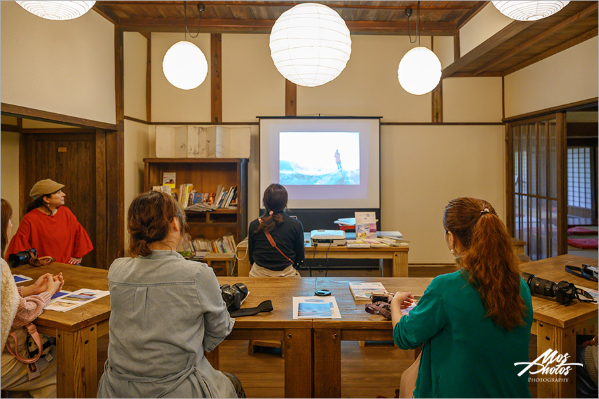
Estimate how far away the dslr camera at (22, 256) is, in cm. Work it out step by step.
Opposite edges: (7, 262), (37, 253)
True size ≈ 19.9 cm
Size in pixels = √((37 − 7)² + (262 − 253)²) = 31 px
Focal length ≈ 380 px
Distance = focal length × true size / size in pixels = 380 × 19.9 / 31 = 243.9 cm
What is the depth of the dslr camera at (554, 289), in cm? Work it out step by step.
Opposite edges: (528, 286), (596, 301)
True size ≈ 30.8 cm
Size in pixels = √((596 − 528)² + (301 − 286)²) = 70 px
Distance = focal length × true size / size in pixels = 380 × 30.8 / 70 = 167.2 cm
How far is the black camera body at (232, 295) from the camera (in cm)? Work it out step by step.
Opposite edges: (234, 283), (234, 311)
True size ≈ 12.1 cm
Size in pixels = 311 − 283 = 28 px
Distance = focal length × true size / size in pixels = 380 × 12.1 / 28 = 164.2 cm
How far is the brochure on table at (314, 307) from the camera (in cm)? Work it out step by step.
Opposite edges: (292, 308), (338, 307)
True size ≈ 20.4 cm
Size in pixels = √((338 − 292)² + (308 − 307)²) = 46 px
Distance = focal length × true size / size in pixels = 380 × 20.4 / 46 = 168.5 cm
